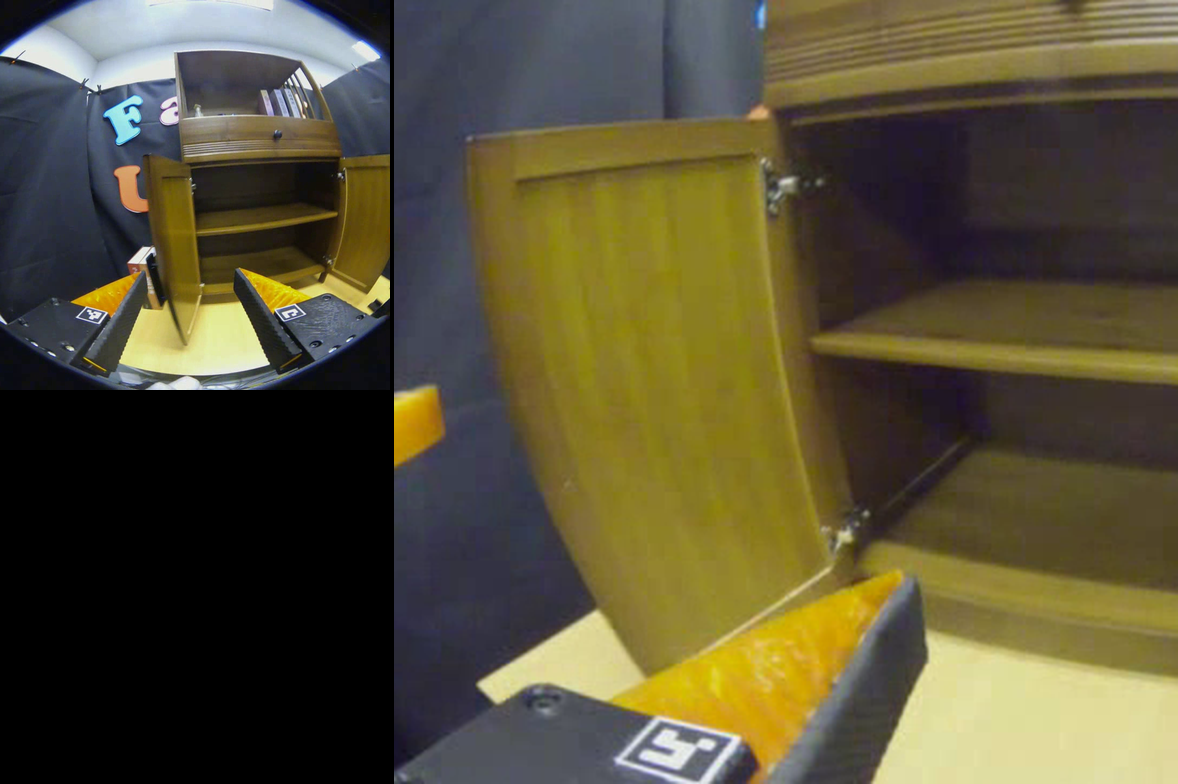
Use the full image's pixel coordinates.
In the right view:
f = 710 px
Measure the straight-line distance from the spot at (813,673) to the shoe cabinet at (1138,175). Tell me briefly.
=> Somewhere around 79.2 centimetres.
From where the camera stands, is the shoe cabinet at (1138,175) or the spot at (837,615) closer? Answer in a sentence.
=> The spot at (837,615) is nearer.
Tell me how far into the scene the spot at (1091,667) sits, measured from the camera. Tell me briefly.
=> Around 60.3 centimetres.
